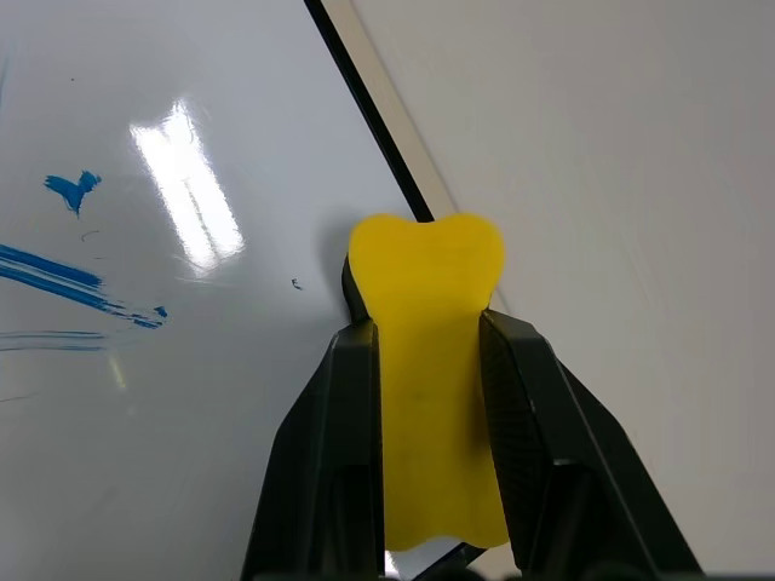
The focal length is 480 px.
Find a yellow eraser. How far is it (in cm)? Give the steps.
Pixel: (426, 277)
Edges: (426, 224), (431, 537)
Size in the image = √((431 - 426)² + (537 - 224)²) = 313 px
Actual size ≈ 6.2 cm
Depth = focal length · actual size / size in the image = 480 · 6.2 / 313 = 9.5 cm
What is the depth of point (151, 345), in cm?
9.8
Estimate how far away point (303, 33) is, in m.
0.115
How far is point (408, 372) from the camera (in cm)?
9.5
